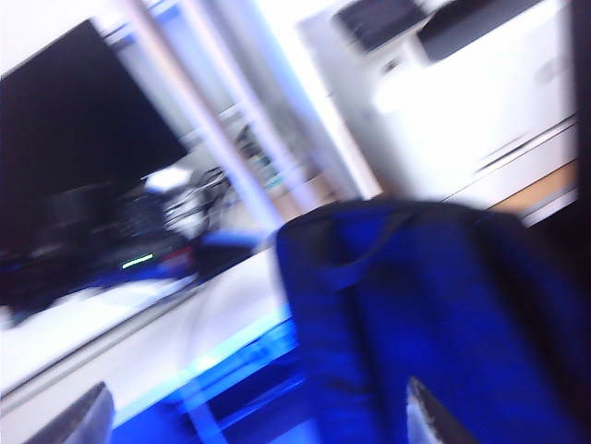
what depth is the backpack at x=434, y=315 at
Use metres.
0.390
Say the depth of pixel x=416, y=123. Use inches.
20.8
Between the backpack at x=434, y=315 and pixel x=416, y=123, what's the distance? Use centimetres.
25.3
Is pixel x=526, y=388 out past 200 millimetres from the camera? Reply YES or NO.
YES
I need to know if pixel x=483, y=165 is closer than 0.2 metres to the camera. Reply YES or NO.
NO
